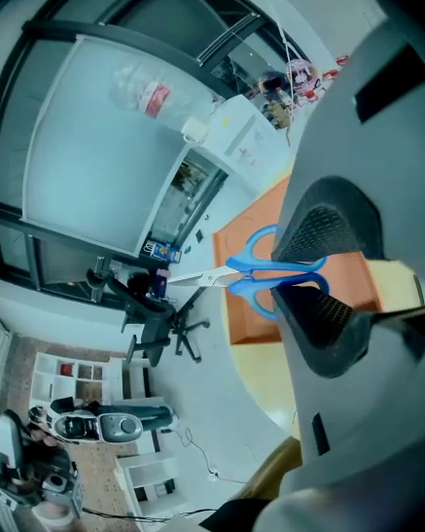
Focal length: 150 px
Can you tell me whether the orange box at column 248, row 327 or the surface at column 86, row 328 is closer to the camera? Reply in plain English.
the orange box at column 248, row 327
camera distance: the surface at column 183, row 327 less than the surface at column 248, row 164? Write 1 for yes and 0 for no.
0
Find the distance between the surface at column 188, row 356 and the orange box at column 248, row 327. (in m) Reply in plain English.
~1.56 m
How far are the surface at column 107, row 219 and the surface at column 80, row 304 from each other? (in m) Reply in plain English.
About 1.25 m, straight-line.
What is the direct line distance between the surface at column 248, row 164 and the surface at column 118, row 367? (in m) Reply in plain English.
It comes to 2.67 m.
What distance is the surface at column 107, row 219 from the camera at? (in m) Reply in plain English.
Depth: 1.12 m.
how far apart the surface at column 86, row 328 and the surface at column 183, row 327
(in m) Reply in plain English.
Somewhere around 1.34 m.
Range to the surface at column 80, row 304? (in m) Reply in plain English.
Depth: 1.45 m.
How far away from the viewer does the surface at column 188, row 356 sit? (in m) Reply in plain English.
That's 1.51 m.
